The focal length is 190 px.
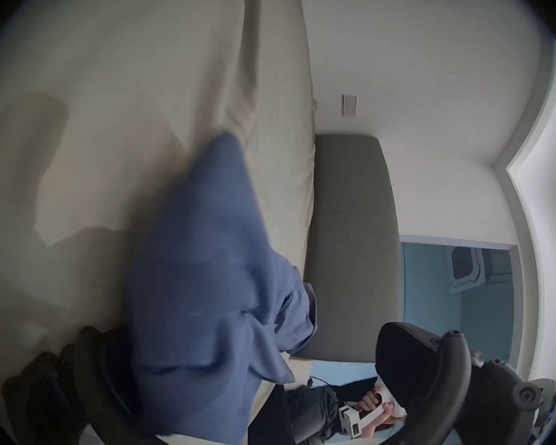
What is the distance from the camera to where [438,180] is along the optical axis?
108.7 centimetres

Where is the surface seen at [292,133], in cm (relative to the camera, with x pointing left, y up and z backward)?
(-3.8, 23.1, -46.6)

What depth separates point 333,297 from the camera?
2.647 ft

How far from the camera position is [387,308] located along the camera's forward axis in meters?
0.731

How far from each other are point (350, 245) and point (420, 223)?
20.96 inches

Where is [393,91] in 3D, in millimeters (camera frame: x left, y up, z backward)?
(-773, 894, -942)

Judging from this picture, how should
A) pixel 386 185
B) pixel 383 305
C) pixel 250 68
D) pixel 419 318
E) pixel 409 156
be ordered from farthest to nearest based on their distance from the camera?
pixel 419 318, pixel 409 156, pixel 386 185, pixel 383 305, pixel 250 68

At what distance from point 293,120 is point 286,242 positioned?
322 mm

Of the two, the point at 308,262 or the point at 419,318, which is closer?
the point at 308,262

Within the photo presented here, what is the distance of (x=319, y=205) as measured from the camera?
104.6cm

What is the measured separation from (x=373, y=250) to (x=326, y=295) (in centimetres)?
32.5

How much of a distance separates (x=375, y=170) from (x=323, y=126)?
559 mm

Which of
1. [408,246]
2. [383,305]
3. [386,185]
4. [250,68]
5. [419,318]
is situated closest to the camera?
[250,68]

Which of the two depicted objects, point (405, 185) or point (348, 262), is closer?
point (348, 262)

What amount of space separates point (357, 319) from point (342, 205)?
0.600 m

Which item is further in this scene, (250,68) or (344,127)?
(344,127)

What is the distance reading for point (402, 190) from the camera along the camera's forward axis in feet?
3.608

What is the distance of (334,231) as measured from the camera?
0.956 meters

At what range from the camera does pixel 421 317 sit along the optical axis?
3011 mm

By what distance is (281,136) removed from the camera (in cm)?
35.4

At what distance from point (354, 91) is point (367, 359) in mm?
1547

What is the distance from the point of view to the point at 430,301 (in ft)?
10.230

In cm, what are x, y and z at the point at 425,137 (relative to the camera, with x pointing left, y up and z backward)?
(-119.9, 70.3, -116.0)
